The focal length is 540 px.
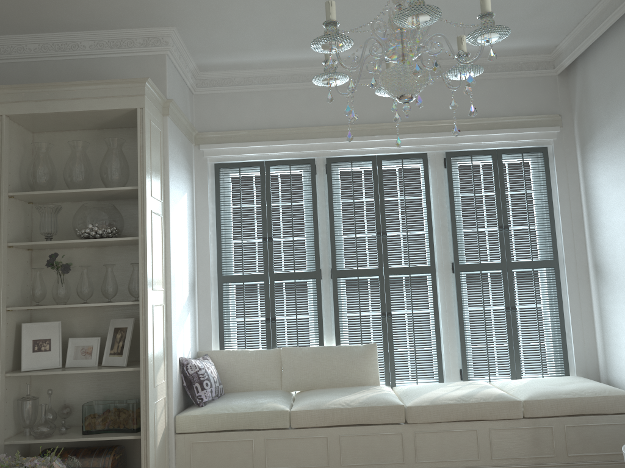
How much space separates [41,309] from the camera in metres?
3.73

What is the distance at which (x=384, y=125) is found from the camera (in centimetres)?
463

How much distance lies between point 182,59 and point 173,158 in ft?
2.84

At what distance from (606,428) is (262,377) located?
2.46 meters

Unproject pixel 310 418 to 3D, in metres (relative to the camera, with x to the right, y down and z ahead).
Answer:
(-0.01, 1.25, 3.65)

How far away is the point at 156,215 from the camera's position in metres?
3.61

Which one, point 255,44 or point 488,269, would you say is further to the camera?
point 488,269

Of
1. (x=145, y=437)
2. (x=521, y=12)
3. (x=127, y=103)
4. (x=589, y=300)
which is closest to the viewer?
(x=145, y=437)

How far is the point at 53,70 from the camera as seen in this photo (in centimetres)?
394

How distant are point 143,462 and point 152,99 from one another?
2304 mm

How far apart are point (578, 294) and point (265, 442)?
9.20 ft

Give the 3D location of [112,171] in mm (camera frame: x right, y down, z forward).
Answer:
(-1314, -411, 3559)

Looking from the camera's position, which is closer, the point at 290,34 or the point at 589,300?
the point at 290,34

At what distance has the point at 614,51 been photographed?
3.94m

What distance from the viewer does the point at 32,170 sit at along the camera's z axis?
11.8 ft

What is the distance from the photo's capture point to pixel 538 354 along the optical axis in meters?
4.41

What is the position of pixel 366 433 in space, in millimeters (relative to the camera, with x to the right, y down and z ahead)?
(363, 1345, 3641)

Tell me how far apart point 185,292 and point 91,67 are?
1788mm

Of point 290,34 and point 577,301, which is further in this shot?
point 577,301

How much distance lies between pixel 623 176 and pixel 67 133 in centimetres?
400

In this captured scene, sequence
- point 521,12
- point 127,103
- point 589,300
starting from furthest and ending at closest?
1. point 589,300
2. point 521,12
3. point 127,103

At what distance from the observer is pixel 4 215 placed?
3431mm

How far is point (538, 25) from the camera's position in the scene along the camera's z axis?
4116 millimetres
